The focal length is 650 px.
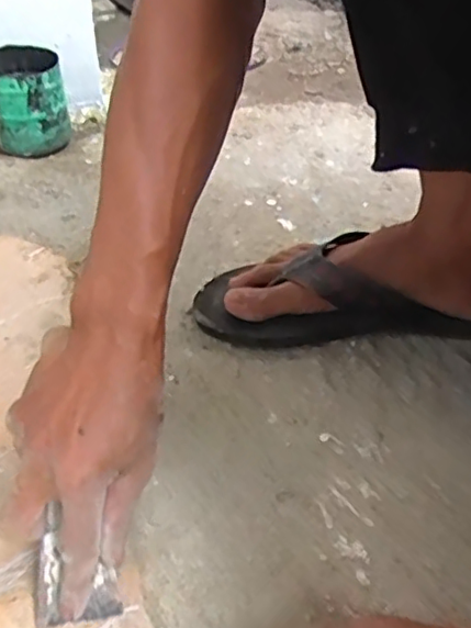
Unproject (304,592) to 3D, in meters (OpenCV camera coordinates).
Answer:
(0.040, 0.161, 0.377)

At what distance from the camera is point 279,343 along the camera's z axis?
0.54 meters

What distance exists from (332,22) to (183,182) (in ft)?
3.47

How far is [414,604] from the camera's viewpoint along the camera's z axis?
37.5cm

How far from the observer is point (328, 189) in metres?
0.74

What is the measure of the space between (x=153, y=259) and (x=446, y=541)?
24.9 cm

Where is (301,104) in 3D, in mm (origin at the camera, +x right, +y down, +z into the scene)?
(95, -305, 952)

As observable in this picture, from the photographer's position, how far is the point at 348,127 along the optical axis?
883 millimetres

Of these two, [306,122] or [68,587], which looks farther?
[306,122]

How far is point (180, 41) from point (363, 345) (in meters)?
0.28

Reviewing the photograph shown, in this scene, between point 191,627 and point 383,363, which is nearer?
point 191,627

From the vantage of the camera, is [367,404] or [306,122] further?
[306,122]

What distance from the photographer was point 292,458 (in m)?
0.45

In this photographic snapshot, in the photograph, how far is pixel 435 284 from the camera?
1.650 feet

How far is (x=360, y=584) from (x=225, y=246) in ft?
1.20

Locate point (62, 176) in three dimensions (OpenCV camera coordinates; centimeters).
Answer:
(-21.3, -16.9, 78.6)

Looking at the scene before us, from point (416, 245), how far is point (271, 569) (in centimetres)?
26.5

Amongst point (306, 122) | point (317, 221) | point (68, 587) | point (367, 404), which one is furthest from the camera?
point (306, 122)

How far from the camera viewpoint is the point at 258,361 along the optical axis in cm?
52.8

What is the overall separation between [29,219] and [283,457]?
0.42 meters

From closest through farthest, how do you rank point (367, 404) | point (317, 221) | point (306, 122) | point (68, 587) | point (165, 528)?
1. point (68, 587)
2. point (165, 528)
3. point (367, 404)
4. point (317, 221)
5. point (306, 122)

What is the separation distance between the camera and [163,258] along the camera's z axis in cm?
36.3

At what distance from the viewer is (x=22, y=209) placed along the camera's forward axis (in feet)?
2.39
